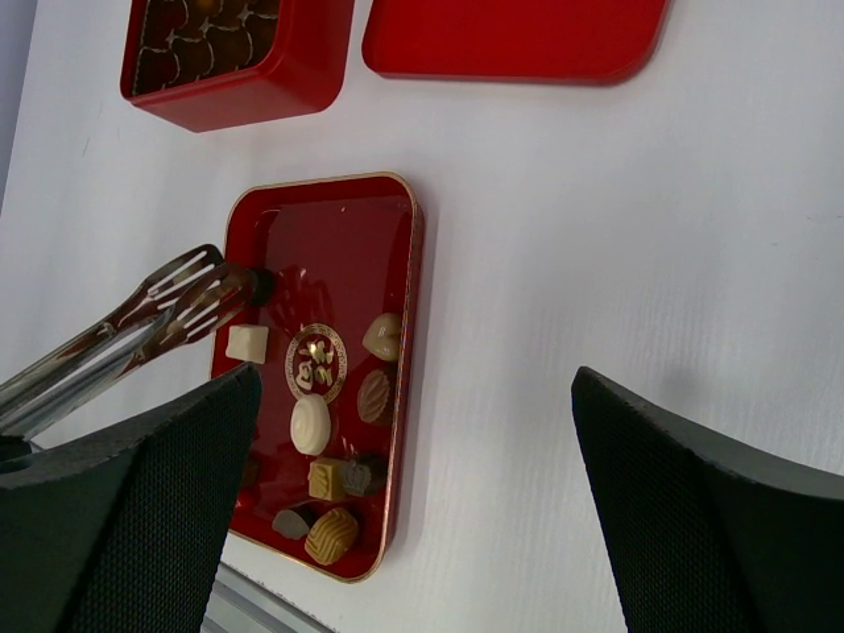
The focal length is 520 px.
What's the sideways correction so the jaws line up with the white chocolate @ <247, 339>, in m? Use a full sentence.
The TCP must translate sideways to align with the white chocolate @ <247, 339>, by 0.121 m left.
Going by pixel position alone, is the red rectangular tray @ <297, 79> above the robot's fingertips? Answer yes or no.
Yes.
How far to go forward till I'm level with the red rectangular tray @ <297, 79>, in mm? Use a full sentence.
Projected onto the approach axis, the distance from the fingertips to the red rectangular tray @ <297, 79> comes to 249 mm.
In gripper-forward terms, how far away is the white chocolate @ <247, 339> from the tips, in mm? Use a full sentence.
The axial distance from the jaws to the white chocolate @ <247, 339> is 135 mm.
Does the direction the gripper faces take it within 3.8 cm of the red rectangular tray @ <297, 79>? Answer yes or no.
no
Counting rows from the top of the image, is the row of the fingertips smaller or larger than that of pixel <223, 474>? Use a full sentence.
The row number is smaller for the fingertips.
